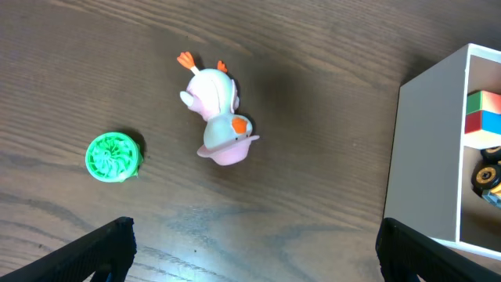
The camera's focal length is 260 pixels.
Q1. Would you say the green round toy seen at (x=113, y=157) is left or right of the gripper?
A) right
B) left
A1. B

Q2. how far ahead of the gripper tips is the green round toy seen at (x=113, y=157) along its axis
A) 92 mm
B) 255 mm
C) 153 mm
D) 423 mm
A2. C

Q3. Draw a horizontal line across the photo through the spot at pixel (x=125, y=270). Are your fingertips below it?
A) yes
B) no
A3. B

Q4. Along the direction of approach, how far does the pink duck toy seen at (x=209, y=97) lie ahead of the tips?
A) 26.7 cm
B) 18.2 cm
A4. B

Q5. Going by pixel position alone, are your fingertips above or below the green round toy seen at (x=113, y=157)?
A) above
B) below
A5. B

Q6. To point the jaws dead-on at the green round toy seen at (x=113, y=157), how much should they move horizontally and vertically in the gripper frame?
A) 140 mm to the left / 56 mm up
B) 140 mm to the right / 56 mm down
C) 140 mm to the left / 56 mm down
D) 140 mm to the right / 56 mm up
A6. C

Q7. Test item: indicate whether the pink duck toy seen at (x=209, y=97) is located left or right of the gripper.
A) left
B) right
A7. A

